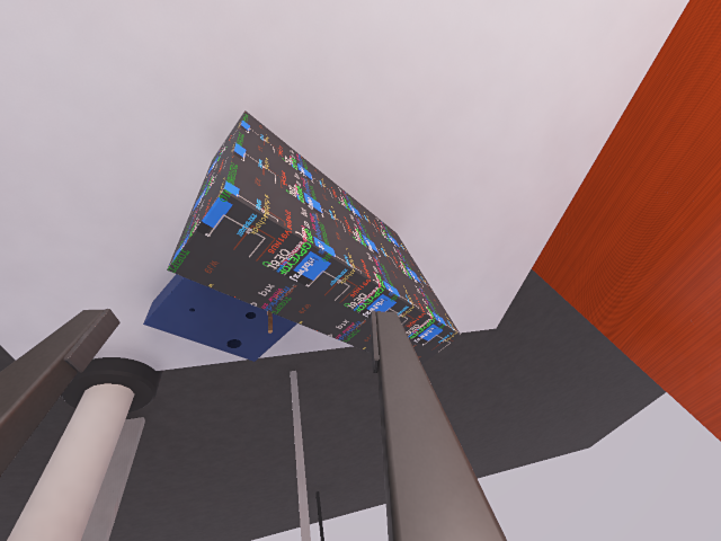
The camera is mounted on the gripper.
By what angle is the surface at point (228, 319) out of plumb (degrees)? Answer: 90°
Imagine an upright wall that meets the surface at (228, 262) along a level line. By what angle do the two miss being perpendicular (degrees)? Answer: 0°
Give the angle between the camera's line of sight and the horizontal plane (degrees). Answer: 49°
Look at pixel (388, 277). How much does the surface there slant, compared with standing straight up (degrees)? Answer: 0°
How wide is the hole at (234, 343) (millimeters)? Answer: 15mm
